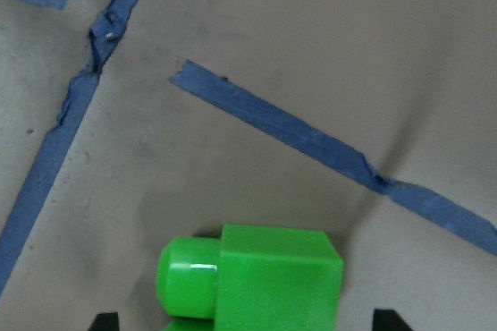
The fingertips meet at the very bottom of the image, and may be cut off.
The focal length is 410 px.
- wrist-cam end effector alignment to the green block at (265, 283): 0.4 cm to the right, 2.9 cm up
